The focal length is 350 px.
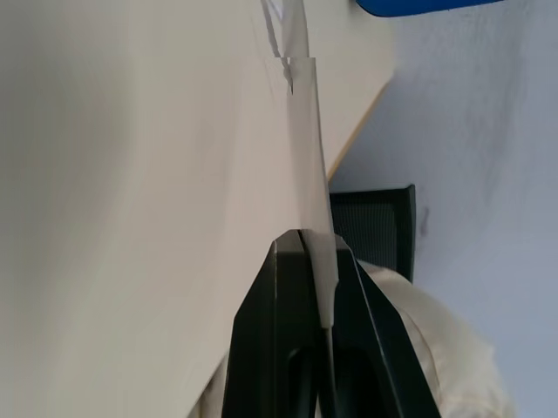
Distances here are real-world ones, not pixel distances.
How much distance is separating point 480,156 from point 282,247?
0.859m

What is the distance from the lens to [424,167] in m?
0.831

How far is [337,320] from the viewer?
2.42 inches

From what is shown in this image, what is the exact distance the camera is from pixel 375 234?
0.789m

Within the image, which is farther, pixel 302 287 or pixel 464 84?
pixel 464 84

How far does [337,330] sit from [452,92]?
0.853 metres

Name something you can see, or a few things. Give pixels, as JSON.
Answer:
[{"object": "thin white strip", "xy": [304, 173]}]

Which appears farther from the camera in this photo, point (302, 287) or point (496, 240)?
point (496, 240)

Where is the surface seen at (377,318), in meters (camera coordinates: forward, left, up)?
(0.062, -0.018, -0.020)

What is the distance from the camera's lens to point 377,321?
0.062 m

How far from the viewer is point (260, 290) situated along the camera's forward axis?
68mm

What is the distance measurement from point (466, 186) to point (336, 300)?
86.7 cm

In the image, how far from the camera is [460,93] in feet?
2.508

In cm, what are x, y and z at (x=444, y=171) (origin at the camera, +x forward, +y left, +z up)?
(81.7, -40.3, 8.9)

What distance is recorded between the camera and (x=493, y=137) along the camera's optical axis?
2.526 feet

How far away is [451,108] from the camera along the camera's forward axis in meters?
0.777

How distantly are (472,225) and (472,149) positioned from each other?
183mm
